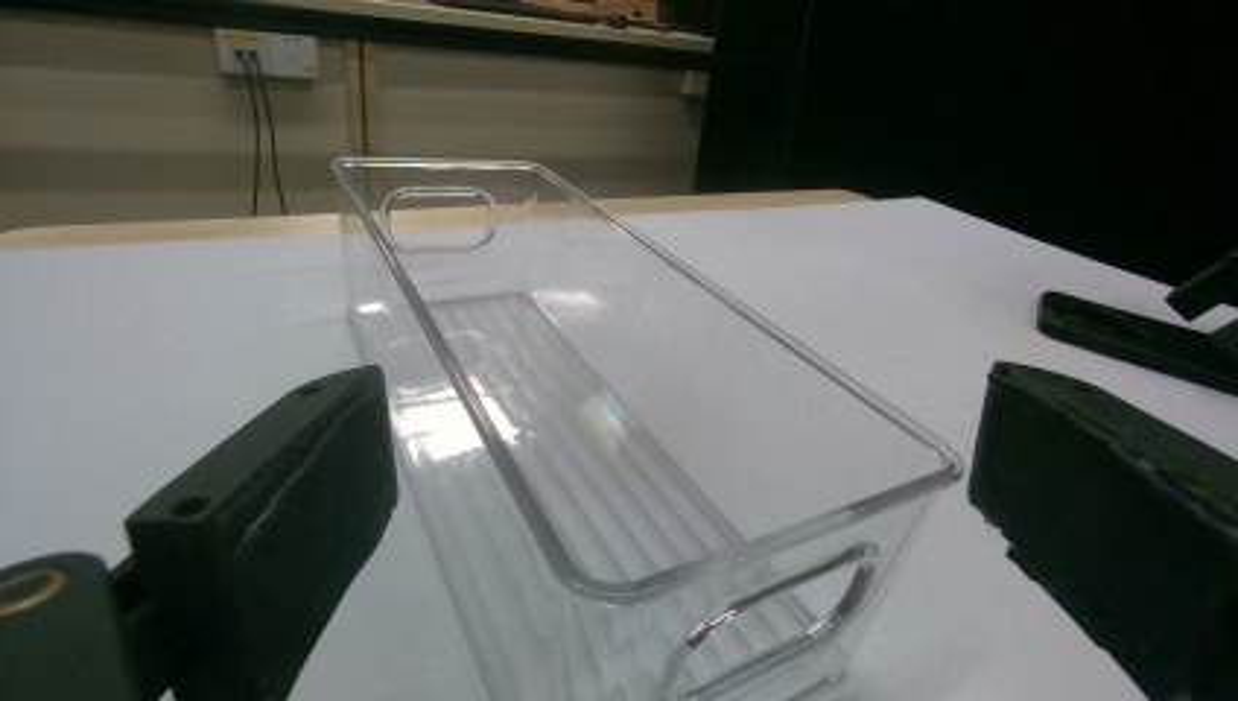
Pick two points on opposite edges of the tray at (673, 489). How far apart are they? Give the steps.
Real size ≈ 13.0 cm
Opposite edges: (459, 611), (689, 269)
Apparent size = √((689 − 459)² + (611 − 269)²) = 412 px
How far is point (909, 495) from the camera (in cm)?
13.2
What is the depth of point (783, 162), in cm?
160.0
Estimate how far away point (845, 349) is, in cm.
35.8
